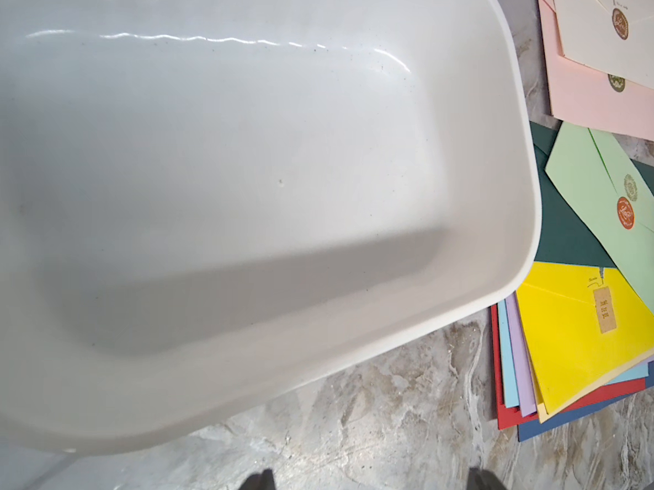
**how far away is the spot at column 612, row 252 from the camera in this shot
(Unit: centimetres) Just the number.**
32.0

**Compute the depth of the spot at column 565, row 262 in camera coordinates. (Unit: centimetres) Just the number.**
28.6

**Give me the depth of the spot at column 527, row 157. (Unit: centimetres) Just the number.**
19.3

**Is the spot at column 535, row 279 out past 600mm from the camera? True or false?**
False

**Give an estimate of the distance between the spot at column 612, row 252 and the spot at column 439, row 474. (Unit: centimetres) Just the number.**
25.6

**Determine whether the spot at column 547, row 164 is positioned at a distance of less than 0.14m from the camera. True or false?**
False

